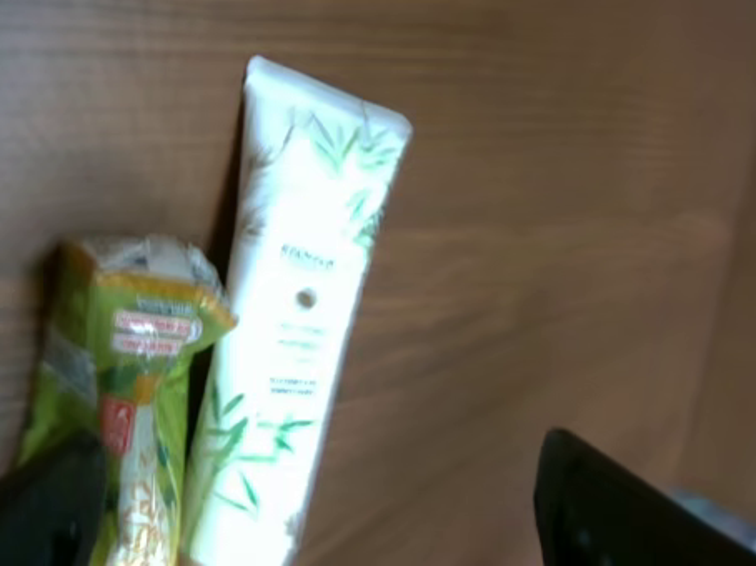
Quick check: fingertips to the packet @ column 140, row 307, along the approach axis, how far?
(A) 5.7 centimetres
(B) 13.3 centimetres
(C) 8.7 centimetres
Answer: (A) 5.7 centimetres
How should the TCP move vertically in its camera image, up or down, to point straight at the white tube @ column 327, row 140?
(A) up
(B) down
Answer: (A) up
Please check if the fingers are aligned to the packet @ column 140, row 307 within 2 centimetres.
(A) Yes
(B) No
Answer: (B) No
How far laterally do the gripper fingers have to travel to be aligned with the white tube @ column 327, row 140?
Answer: right 0.6 centimetres
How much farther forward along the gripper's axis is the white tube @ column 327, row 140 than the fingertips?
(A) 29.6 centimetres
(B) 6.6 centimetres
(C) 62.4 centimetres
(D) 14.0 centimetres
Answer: (D) 14.0 centimetres
